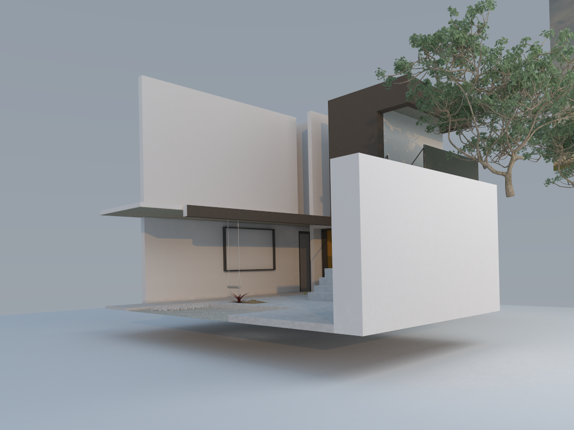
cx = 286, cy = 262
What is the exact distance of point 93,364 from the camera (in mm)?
8204

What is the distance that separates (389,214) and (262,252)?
8.74m

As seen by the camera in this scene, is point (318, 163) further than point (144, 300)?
Yes

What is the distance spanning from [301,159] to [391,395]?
12460mm

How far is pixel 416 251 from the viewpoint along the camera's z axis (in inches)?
286

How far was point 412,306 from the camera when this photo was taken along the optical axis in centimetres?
716

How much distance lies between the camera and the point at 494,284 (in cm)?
913

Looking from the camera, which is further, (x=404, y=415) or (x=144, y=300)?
(x=144, y=300)

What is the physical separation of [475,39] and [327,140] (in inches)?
294

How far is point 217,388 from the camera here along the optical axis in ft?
20.9

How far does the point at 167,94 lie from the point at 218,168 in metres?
2.40

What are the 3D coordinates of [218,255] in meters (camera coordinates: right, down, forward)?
(-1.94, -0.18, 14.13)

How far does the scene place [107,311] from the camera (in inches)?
728

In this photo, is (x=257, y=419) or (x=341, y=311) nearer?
(x=257, y=419)

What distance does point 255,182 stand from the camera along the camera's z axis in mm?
15161

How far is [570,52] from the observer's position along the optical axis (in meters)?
10.2

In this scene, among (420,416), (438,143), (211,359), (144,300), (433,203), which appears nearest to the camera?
(420,416)

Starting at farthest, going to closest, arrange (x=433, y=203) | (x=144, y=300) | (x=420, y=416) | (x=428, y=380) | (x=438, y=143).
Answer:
(x=438, y=143)
(x=144, y=300)
(x=433, y=203)
(x=428, y=380)
(x=420, y=416)

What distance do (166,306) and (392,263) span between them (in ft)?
20.5

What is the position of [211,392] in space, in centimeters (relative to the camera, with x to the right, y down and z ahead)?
(-95, 164, 619)

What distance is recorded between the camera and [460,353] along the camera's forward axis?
8467 mm

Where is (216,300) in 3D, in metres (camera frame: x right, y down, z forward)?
(-1.82, 1.02, 12.82)

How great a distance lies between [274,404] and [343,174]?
3.05m
